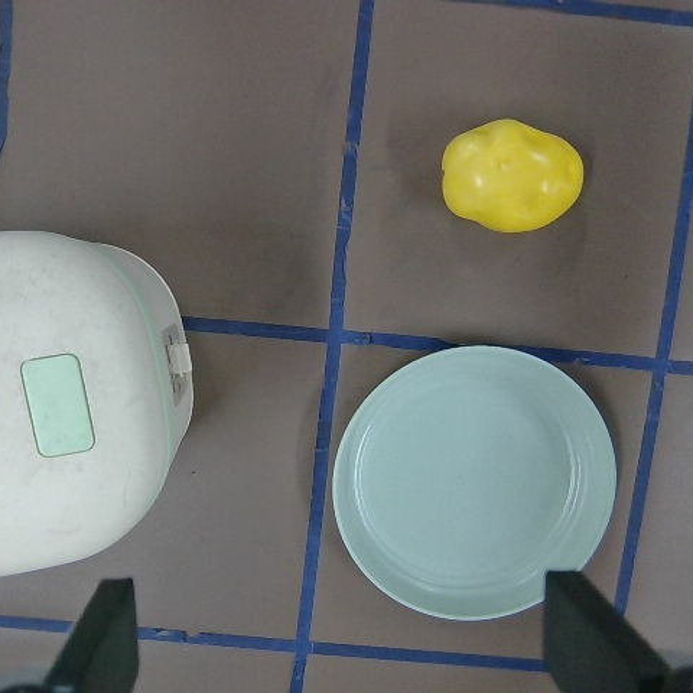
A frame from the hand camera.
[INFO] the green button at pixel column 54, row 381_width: 2.5 centimeters
